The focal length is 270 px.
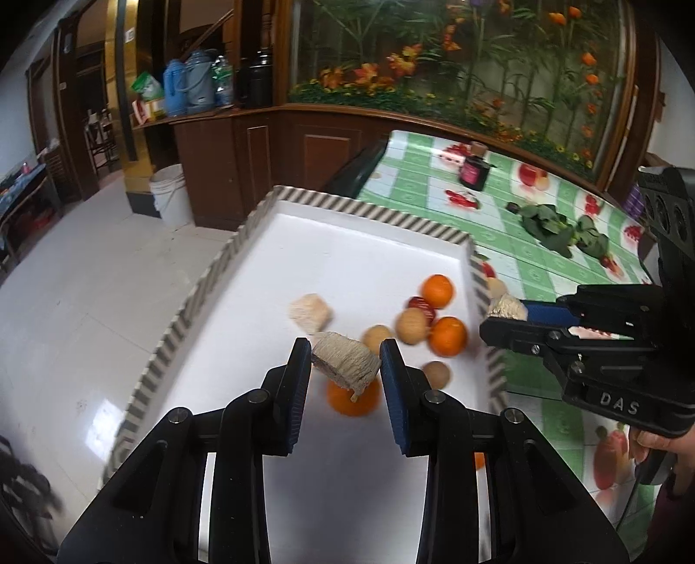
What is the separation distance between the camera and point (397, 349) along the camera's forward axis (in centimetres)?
11.3

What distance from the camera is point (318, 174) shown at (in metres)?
1.333

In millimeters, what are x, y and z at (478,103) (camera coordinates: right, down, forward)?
(644, -864, 948)

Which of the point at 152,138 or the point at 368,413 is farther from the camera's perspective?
the point at 152,138

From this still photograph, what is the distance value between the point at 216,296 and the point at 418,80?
1.284m

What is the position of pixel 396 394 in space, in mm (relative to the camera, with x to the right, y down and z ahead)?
(18, 38, 86)

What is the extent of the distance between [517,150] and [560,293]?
1.100 m

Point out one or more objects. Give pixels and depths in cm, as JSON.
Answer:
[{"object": "white tray", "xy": [347, 208], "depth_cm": 27.8}, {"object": "oranges", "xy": [447, 336], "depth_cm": 18.7}]

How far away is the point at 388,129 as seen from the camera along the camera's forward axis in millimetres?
1078

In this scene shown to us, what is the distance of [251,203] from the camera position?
141.8cm

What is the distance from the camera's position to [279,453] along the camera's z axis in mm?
67

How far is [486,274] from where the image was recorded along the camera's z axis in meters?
0.282

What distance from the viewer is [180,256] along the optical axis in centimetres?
134.0

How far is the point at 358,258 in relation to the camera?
26.3 centimetres

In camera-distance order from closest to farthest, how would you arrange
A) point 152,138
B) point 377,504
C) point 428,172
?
point 377,504 < point 428,172 < point 152,138

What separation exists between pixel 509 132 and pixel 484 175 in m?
0.924

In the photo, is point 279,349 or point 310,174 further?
point 310,174

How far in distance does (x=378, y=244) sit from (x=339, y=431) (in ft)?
0.633
